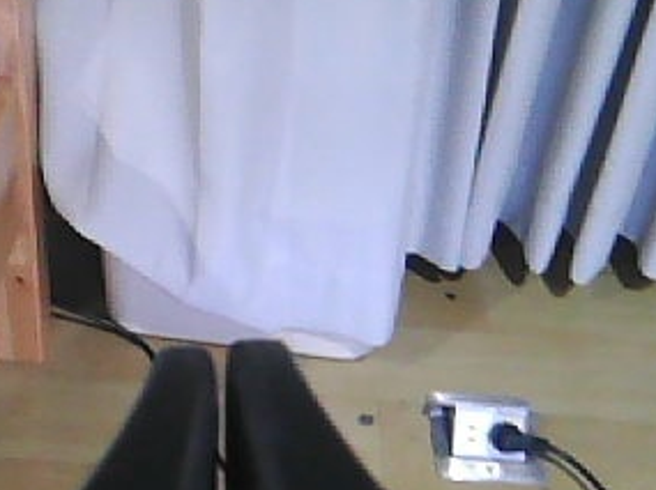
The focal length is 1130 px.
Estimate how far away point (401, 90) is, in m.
1.185
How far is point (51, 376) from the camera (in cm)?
135.1
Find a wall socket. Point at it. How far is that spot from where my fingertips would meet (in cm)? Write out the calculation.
Where the fingertips would meet: pixel (221, 420), depth ≈ 12.0 cm
Wall socket: pixel (461, 417), depth ≈ 129.2 cm
Forward = object depth - fingertip depth = 129.2 - 12.0 = 117.2 cm
Right of the fingertips ≈ 27.4 cm
Down from the fingertips ≈ 28.8 cm
Total distance = √(forward² + right² + down²) = √(117.2² + 27.4² + 28.8²) = 123.8 cm
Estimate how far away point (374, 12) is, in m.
1.147
